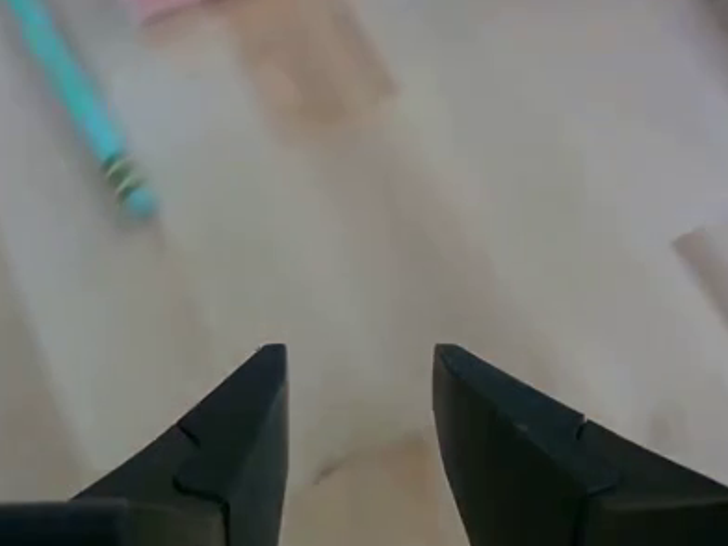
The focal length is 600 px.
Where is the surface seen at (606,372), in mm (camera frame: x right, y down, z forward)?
(66, 27, 171)

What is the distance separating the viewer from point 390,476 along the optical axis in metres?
0.16

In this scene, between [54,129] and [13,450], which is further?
[54,129]

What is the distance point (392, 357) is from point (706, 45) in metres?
0.14

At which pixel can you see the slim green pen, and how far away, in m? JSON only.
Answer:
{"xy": [60, 73], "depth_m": 0.189}

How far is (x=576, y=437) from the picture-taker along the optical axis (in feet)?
0.25

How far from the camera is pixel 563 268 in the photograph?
17.8cm

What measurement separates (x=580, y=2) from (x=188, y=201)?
0.14m

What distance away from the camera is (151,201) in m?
0.18

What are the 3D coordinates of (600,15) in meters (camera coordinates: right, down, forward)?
(0.076, -0.083, 0.200)

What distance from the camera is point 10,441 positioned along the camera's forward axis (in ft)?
0.53

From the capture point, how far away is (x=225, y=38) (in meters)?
0.20

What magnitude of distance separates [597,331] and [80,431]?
14.7 centimetres

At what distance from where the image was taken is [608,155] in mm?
188

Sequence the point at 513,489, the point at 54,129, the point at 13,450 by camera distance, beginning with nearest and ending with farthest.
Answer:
1. the point at 513,489
2. the point at 13,450
3. the point at 54,129

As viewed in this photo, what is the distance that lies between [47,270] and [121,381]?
42 mm

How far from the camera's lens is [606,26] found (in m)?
0.20

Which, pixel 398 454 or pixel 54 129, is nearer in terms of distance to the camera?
pixel 398 454
